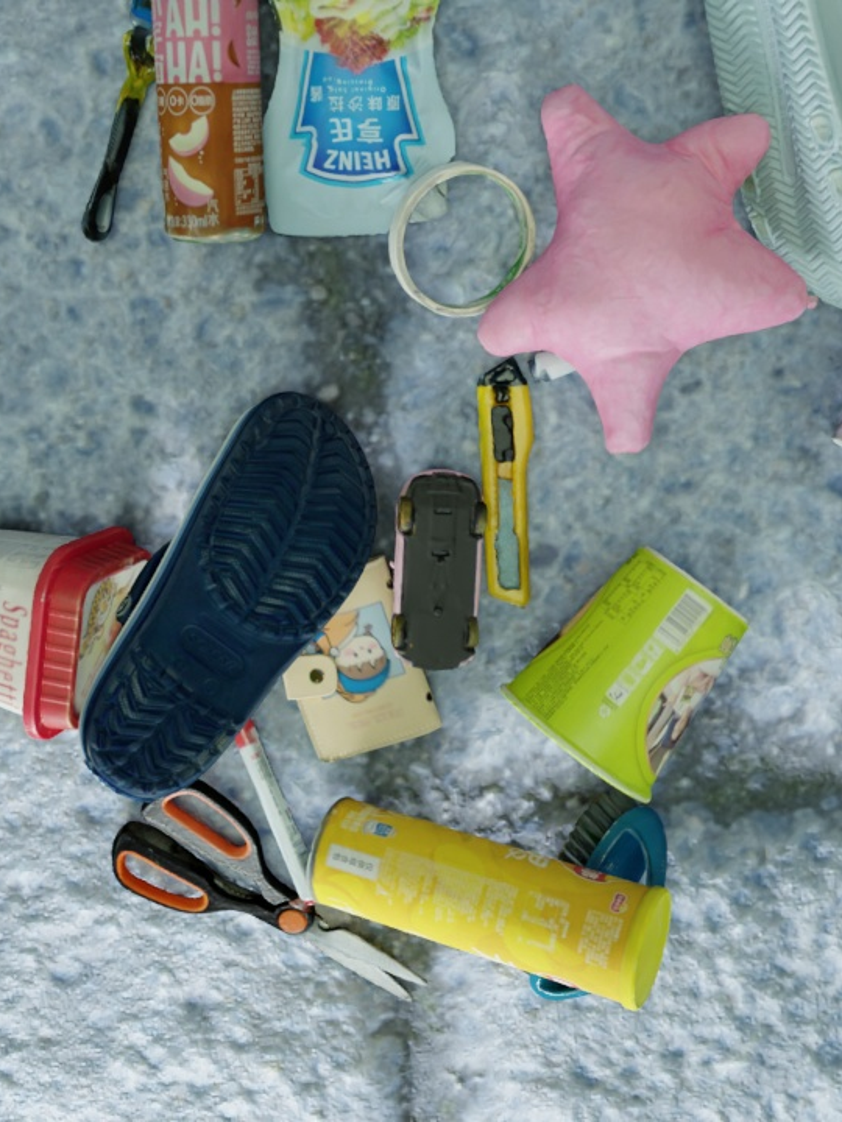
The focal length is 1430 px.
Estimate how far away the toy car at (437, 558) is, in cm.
86.5
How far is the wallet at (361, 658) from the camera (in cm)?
89.1
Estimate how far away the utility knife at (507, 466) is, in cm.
86.5
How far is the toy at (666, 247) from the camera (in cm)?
78.9
